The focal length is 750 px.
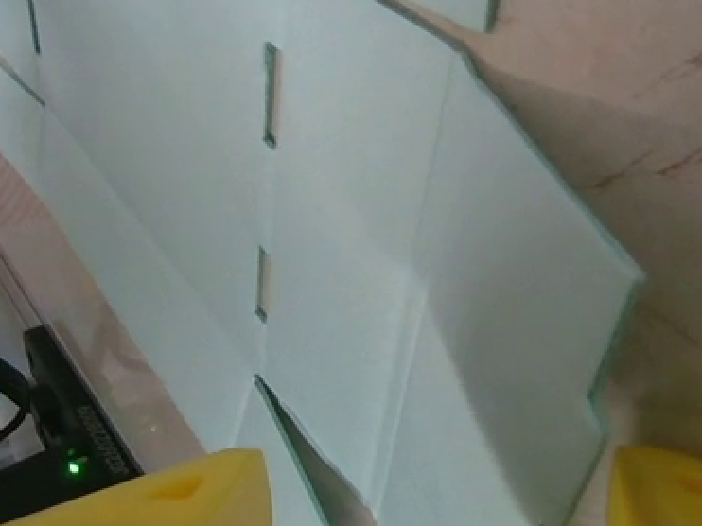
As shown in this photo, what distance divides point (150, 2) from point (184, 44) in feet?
0.056

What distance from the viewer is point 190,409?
0.237 m

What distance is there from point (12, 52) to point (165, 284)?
0.417 ft

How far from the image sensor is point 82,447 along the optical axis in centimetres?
34.7

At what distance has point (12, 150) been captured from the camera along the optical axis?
1.033 ft

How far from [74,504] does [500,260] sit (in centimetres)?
5.8

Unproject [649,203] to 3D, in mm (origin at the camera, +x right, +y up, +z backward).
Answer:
(32, 6, -78)

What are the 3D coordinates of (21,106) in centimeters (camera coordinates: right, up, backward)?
(-12.3, 5.9, -28.8)

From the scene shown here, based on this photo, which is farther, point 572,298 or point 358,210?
point 358,210

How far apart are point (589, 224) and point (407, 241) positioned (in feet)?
0.119

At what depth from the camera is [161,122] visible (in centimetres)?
18.4

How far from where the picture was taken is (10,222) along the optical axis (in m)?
0.395

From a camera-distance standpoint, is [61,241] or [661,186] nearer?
[661,186]

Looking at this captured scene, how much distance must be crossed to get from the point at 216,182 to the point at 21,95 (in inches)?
6.10

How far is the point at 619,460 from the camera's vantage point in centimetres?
8.6

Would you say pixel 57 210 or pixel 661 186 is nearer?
pixel 661 186

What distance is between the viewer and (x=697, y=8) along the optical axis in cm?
6.6

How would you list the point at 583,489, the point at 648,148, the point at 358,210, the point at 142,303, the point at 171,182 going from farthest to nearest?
the point at 142,303 > the point at 171,182 > the point at 358,210 > the point at 583,489 > the point at 648,148

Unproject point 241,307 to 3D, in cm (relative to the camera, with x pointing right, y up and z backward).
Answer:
(-2.5, -1.0, -17.8)

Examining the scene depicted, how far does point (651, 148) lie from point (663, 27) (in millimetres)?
13

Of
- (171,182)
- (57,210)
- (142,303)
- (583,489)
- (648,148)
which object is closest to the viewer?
(648,148)

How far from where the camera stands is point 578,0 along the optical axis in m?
0.076

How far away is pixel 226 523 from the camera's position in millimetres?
80
